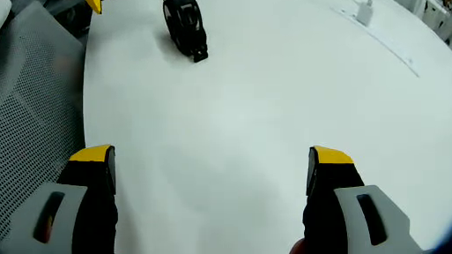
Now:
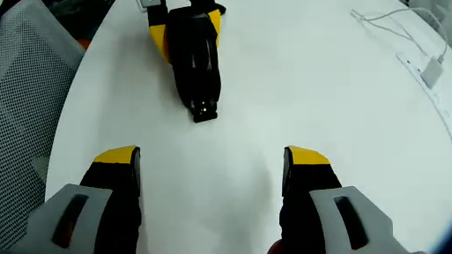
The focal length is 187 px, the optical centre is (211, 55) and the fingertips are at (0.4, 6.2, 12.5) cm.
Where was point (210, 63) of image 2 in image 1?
[198, 23]
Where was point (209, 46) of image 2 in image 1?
[197, 12]
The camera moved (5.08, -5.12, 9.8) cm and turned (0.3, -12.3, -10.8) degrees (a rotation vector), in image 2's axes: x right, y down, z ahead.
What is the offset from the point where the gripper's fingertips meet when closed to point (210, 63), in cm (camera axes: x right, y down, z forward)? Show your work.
In image 1: (198, 23)
Lens distortion: small
Corrected for the turn = (198, 23) rotated by (-0.3, 12.3, 10.8) degrees = (244, 26)
Shift in y = 26 - 63 = -37 px
Pixels from centre = 26 - 55 = -29 px
Depth = (focal length * move down - pixels from centre * move ahead) / shift = (187 * (-5.12) - (-29) * 9.8) / (-37) = (-957.44 - (-284.2)) / (-37) = -673.24 / (-37) = 18.2 cm
Right of the camera = (x - centre x) * depth / focal length = (210 - 211) * 18.2 / 187 = -0.1 cm
Down from the camera = (y - centre y) * depth / focal length = (63 - 55) * 18.2 / 187 = 0.8 cm
Offset = (right, down, depth) - fingertips = (-0.1, 0.8, 18.2) - (0.4, 6.2, 12.5) = (-0.5, -5.4, 5.7) cm
Between the fingers? no
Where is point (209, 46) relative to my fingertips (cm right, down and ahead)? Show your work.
In image 1: (197, 12)
Lens distortion: small
Corrected for the turn = (197, 12) rotated by (-0.3, 12.3, 10.8) degrees = (245, 14)
Shift in x = 245 - 209 = 36 px
Pixels from centre = 245 - 211 = 34 px
Depth = (focal length * move right - pixels from centre * move ahead) / shift = (187 * 5.08 - 34 * 9.8) / 36 = (949.96 - 333.2) / 36 = 616.76 / 36 = 17.1 cm
Right of the camera = (x - centre x) * depth / focal length = (209 - 211) * 17.1 / 187 = -0.2 cm
Down from the camera = (y - centre y) * depth / focal length = (46 - 55) * 17.1 / 187 = -0.8 cm
Offset = (right, down, depth) - fingertips = (-0.2, -0.8, 17.1) - (0.4, 6.2, 12.5) = (-0.6, -7.0, 4.6) cm
Between the fingers? no
